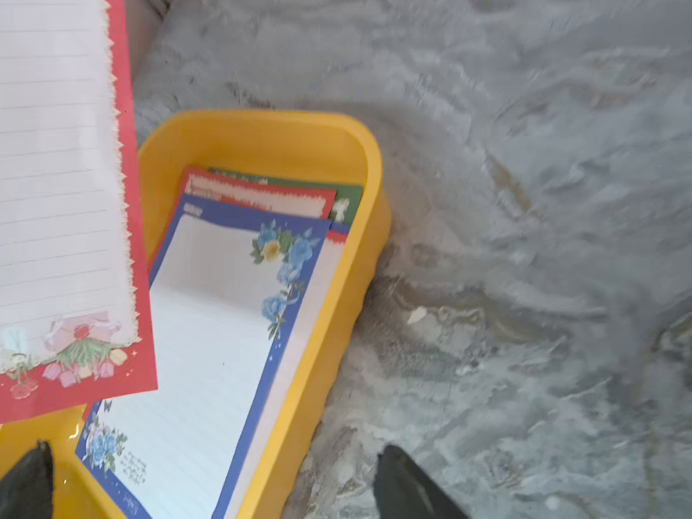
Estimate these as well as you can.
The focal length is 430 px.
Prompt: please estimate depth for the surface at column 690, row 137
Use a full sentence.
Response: From where the picture was taken, the surface at column 690, row 137 is about 28.7 centimetres away.

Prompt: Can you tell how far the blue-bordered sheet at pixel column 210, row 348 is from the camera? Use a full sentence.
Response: The depth at the blue-bordered sheet at pixel column 210, row 348 is 34.6 centimetres.

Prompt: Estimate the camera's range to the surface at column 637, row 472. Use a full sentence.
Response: The surface at column 637, row 472 lies at roughly 24.2 centimetres from the camera.

